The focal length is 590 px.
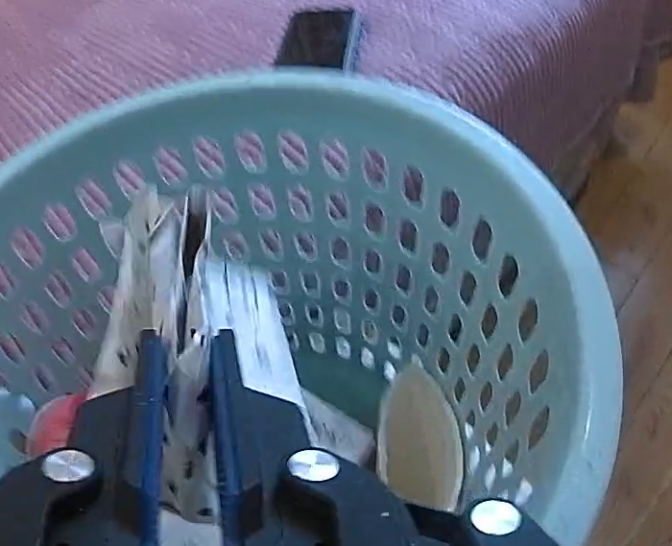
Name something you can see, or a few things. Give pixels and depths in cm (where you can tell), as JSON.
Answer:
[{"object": "pale green perforated basket", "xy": [555, 249], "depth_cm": 18.1}, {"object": "spotted white carton", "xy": [180, 278]}]

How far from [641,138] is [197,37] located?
979 mm

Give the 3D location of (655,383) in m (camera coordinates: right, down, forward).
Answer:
(0.517, 0.182, 0.834)

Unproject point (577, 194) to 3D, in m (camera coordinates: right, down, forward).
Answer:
(0.470, -0.135, 1.064)

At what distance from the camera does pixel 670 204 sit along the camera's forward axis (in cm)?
103.1

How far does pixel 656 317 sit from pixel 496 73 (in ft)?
1.92

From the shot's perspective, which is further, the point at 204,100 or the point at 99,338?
the point at 99,338

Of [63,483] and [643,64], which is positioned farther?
[643,64]

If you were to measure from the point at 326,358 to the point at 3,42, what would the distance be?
679 mm

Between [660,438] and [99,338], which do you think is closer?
[99,338]

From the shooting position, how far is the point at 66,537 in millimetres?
67

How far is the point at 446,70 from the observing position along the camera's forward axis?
532 millimetres

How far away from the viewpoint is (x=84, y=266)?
27.7 cm

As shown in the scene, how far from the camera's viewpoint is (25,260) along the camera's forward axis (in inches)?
9.78

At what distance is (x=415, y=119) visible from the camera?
0.744 feet

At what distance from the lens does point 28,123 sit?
0.56 meters

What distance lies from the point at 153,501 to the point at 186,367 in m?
0.05

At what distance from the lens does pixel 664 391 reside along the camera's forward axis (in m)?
0.82
